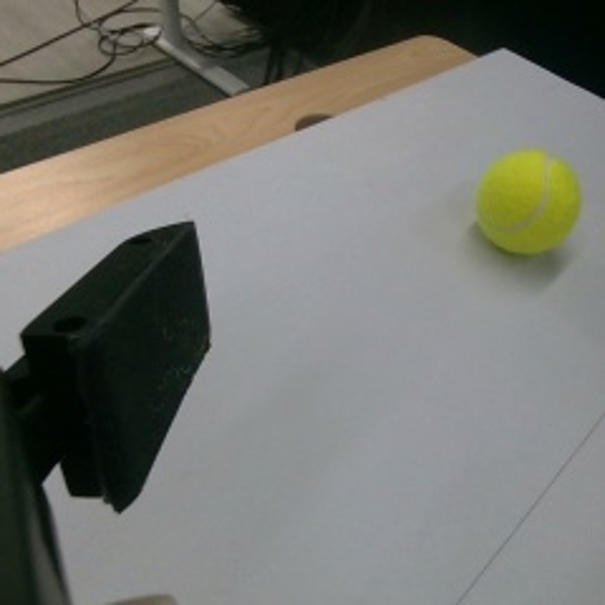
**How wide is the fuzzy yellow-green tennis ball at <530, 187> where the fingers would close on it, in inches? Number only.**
2.5

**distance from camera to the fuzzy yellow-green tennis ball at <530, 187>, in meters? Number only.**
0.328

